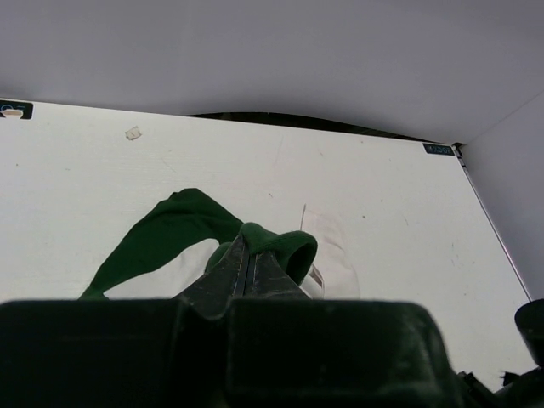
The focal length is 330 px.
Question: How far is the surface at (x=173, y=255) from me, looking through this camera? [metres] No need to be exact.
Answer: That's 0.50 metres.

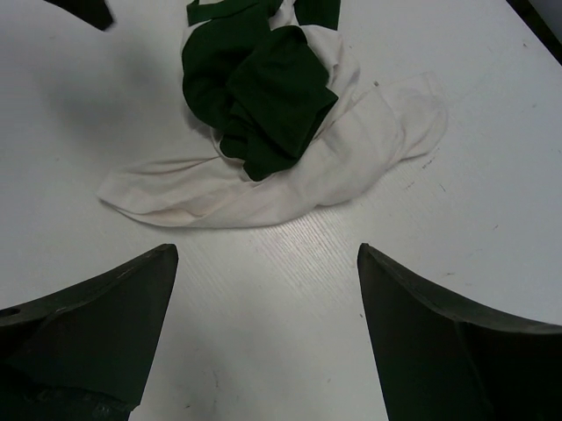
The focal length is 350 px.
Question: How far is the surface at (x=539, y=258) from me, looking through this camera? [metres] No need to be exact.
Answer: That's 0.39 metres.

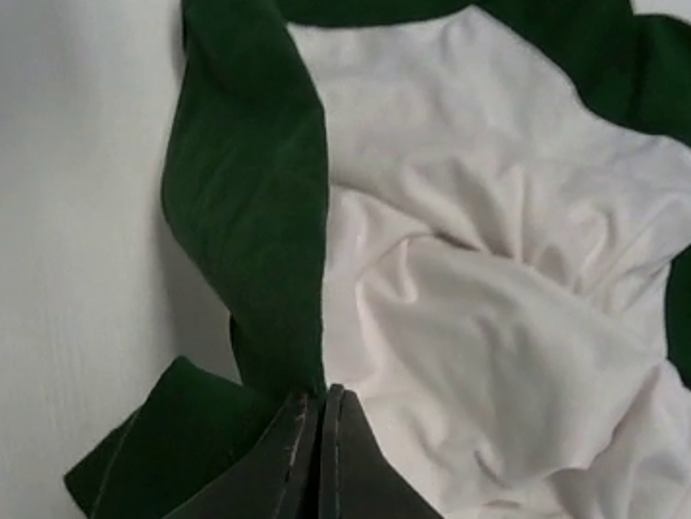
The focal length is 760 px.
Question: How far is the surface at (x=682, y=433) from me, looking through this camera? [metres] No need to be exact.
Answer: That's 0.33 metres.

